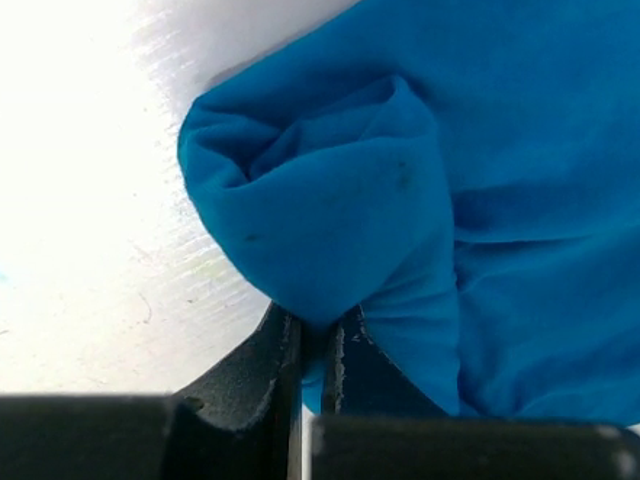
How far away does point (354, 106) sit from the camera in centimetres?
13.1

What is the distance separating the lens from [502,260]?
0.528 ft

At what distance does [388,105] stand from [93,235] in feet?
0.280

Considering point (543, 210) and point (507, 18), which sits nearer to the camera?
point (507, 18)

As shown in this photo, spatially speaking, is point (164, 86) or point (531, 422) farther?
point (164, 86)

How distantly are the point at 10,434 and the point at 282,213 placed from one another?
0.091m

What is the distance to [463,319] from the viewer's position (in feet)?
0.583

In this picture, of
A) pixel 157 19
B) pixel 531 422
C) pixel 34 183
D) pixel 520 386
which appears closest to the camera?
pixel 531 422

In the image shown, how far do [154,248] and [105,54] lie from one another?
0.179 feet

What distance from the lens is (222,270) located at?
0.546 ft

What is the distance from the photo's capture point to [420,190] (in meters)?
0.128

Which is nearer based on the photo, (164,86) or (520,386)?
(164,86)

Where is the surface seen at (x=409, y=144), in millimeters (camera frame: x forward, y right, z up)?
(124, 20, 21)

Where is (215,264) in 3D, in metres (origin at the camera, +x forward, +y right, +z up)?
(0.165, -0.030, -0.007)

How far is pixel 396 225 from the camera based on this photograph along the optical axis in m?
0.129

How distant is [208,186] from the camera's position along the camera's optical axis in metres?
0.127

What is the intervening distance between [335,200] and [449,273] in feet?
0.140

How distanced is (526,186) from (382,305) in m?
0.050

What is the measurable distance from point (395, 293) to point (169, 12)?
0.083 meters

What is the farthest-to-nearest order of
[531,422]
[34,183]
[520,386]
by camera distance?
[520,386]
[34,183]
[531,422]

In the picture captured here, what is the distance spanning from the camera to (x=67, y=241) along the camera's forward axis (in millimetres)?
155

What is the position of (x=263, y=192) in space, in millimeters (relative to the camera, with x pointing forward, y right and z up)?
(121, -12, 10)

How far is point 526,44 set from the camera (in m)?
0.128
